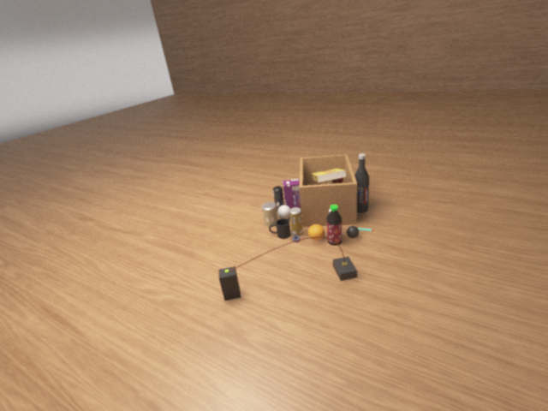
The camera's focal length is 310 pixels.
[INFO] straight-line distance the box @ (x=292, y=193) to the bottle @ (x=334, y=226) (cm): 36
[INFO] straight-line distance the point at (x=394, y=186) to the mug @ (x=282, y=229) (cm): 79
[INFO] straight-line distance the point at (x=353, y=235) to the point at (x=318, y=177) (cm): 31
